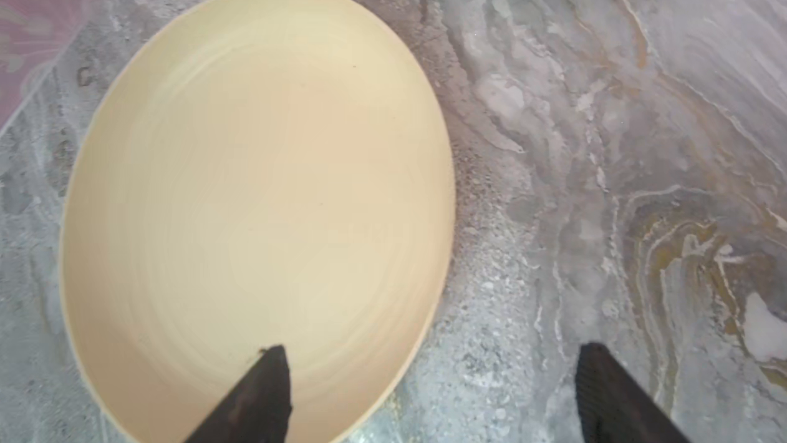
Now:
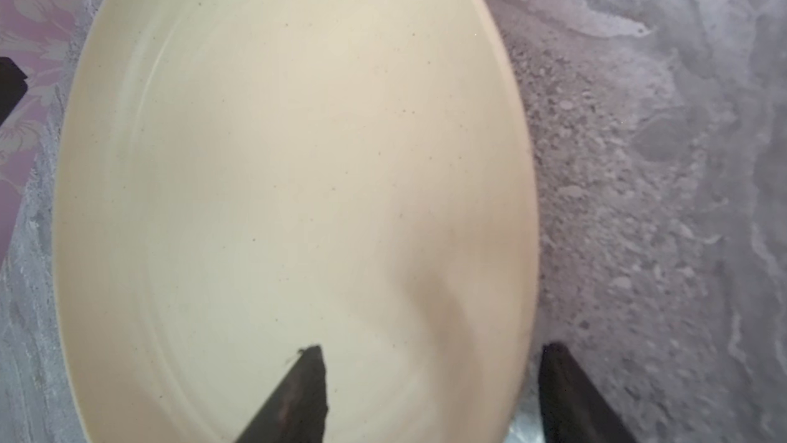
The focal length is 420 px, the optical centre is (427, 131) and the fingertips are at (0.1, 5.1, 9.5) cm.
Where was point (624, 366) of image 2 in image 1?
[482, 332]
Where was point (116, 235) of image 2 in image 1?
[118, 209]
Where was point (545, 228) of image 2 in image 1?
[453, 250]
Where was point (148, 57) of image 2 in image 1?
[181, 77]
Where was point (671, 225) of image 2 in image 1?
[518, 257]
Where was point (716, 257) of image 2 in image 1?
[536, 276]
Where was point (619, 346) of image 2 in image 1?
[481, 320]
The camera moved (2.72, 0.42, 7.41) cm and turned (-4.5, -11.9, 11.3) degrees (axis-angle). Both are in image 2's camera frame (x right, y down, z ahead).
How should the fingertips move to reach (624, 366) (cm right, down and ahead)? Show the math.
In image 1: (482, 332)
Lens distortion: small, but non-square pixels can throw off triangulation
Depth by eye: about 9.8 cm
Right of the camera: about 4.6 cm
Down from the camera: about 5.1 cm
From the fingertips = (right, down, depth) - fingertips = (4.6, 5.1, 9.8) - (0.1, 5.1, 9.5) = (4.5, 0.0, 0.3) cm
Between the fingers? maybe
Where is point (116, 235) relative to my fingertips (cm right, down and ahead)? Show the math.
In image 1: (118, 209)
Lens distortion: small
With the camera's turn undone = (118, 209) rotated by (4.5, 11.9, -11.3) degrees = (254, 212)
Shift in x = 254 - 116 = 138 px
Pixels from centre = 254 - 427 = -173 px
Depth = (focal length * move right - pixels from centre * move ahead) / shift = (420 * 2.72 - (-173) * 7.41) / 138 = (1142.4 - (-1281.93)) / 138 = 2424.33 / 138 = 17.6 cm
Right of the camera: about -13.1 cm
Down from the camera: about 4.1 cm
From the fingertips = (right, down, depth) - fingertips = (-13.1, 4.1, 17.6) - (0.1, 5.1, 9.5) = (-13.2, -1.0, 8.1) cm
Between the fingers? no
